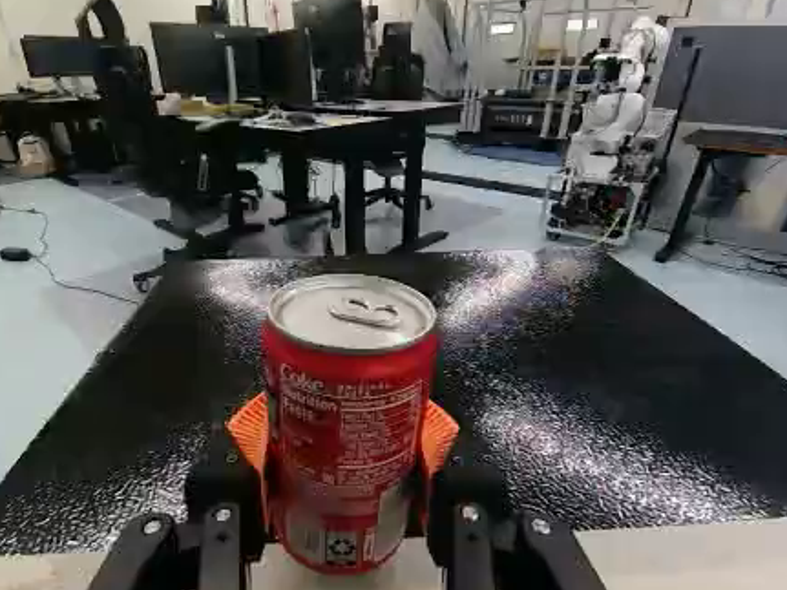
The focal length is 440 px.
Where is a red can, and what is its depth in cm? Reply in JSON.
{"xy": [329, 455], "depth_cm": 13.4}
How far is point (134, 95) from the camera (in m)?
1.619
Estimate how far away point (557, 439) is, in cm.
24.1
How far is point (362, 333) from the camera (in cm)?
12.7
